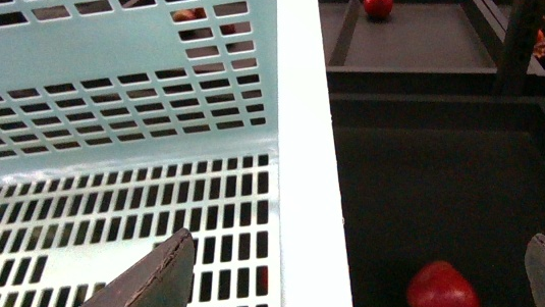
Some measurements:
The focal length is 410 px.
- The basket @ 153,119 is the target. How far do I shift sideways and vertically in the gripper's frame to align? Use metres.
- 0.151 m to the left, 0.071 m down
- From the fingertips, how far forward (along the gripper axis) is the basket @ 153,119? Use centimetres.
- 22.6 cm
